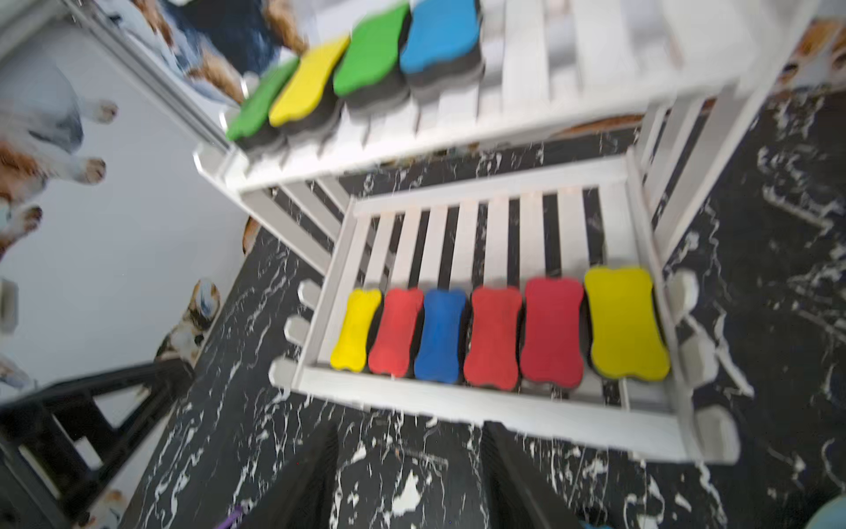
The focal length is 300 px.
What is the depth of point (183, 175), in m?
0.627
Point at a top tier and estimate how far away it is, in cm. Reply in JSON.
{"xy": [577, 65], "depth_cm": 12.8}
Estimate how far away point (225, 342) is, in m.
0.554
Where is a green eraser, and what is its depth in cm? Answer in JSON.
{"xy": [371, 57], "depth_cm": 15.9}
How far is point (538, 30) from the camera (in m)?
0.148
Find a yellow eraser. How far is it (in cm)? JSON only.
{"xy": [365, 300], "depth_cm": 27.3}
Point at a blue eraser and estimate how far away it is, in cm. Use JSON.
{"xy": [436, 364], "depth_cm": 22.1}
